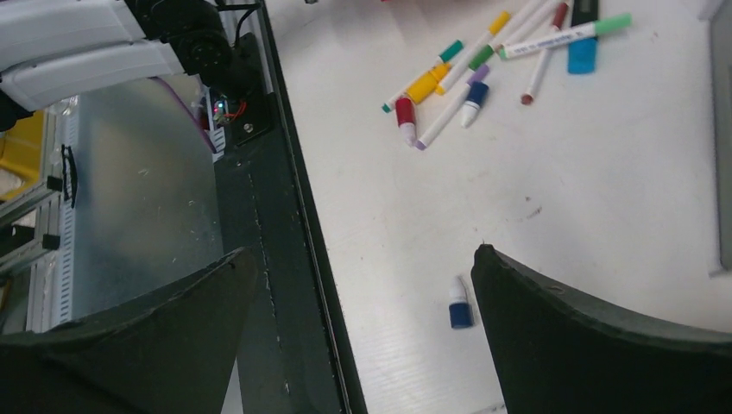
Distance from the claw tips to the small blue cap at pixel (460,304) is estimated at 24 cm.
